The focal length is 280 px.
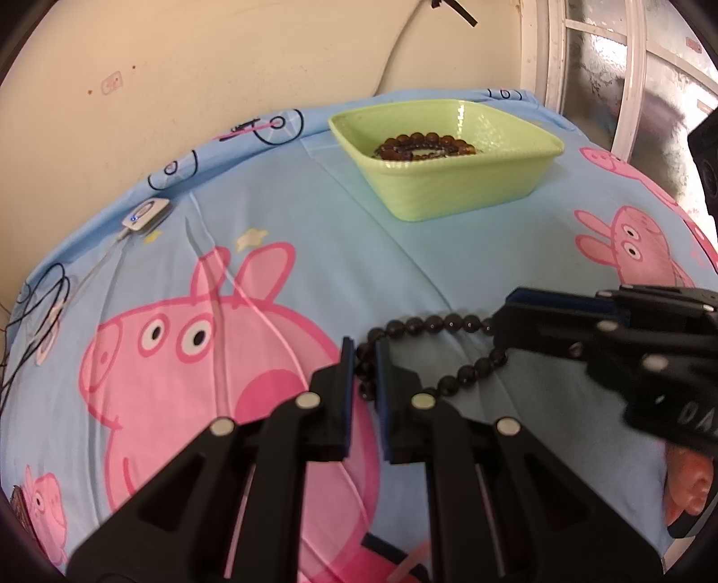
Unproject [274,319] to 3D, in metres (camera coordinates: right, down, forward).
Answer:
(-0.049, 0.019, 0.149)

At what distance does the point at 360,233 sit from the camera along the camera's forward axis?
0.189m

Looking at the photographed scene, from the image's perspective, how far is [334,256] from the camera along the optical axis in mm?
176

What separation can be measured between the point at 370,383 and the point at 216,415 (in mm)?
80

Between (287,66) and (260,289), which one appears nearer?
(260,289)

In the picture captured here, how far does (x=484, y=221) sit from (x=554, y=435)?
14.8 centimetres

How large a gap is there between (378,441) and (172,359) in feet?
0.426

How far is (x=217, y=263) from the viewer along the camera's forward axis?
188mm

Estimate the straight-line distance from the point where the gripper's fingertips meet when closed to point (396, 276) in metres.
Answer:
0.053

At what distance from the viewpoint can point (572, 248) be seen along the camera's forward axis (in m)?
0.156

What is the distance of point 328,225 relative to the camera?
0.653ft

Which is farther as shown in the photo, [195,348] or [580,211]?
[580,211]

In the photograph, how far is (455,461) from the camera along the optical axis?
0.055 metres

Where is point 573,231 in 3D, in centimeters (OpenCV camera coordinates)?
(16.4, -4.2, 16.7)

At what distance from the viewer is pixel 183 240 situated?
8.63 inches

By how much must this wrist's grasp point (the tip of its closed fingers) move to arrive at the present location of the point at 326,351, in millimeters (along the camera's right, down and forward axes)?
(-18, -2, 2)

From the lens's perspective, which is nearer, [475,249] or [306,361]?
[306,361]

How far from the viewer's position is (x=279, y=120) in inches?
12.24

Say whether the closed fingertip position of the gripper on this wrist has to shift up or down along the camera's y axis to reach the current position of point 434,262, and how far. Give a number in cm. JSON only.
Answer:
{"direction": "up", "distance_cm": 4.8}

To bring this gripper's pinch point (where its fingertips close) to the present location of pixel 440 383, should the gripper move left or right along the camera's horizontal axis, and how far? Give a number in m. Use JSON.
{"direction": "right", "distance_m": 0.034}

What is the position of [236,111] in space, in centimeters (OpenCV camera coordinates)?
(-17.5, -24.1, 30.1)

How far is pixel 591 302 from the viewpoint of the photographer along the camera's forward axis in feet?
0.279

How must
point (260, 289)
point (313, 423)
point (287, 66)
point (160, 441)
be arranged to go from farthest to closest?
point (287, 66) > point (260, 289) > point (160, 441) > point (313, 423)

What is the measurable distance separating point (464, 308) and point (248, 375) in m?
0.117

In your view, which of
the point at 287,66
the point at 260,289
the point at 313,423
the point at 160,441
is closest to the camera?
the point at 313,423

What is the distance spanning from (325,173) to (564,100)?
0.599 meters

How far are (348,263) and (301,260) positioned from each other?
0.105ft
